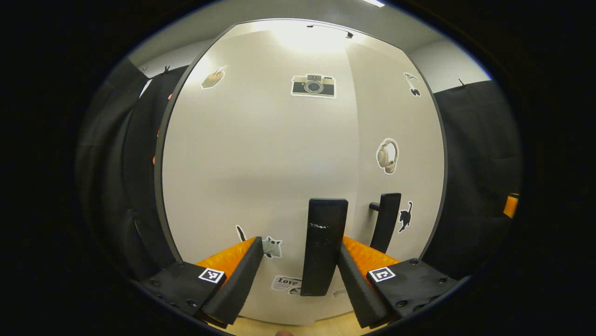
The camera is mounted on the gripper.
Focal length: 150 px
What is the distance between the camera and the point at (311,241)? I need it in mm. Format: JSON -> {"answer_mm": 118}
